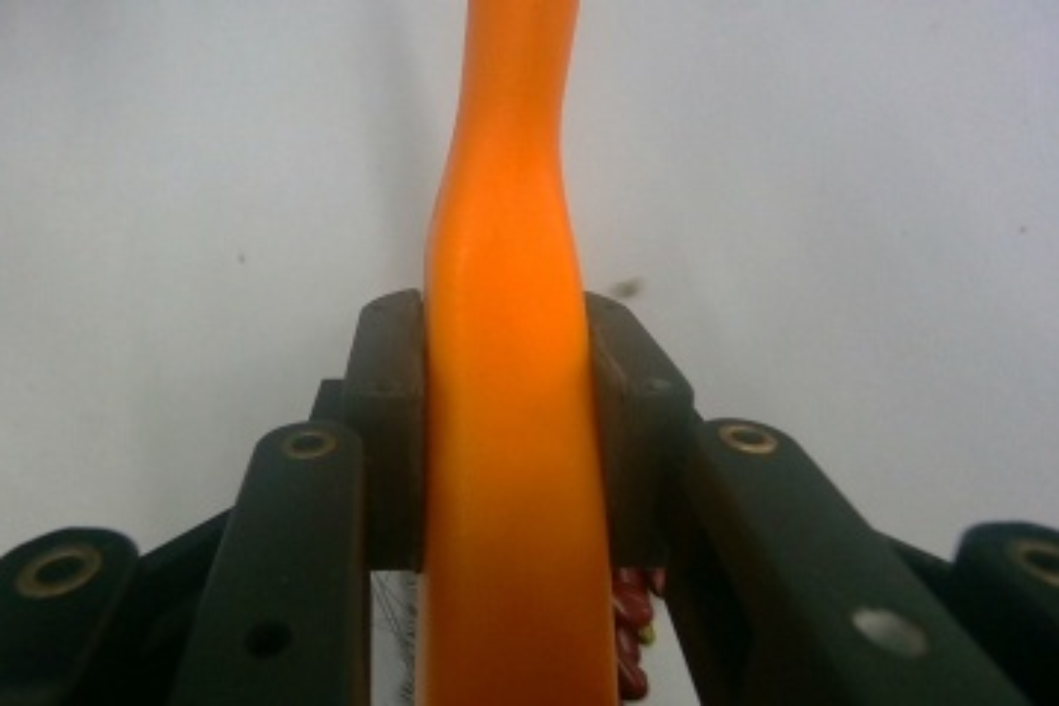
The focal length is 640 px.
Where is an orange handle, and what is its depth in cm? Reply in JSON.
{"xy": [516, 639], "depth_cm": 7.2}
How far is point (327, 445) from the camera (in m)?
0.07
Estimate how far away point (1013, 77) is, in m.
0.18
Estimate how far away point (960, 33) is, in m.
0.19
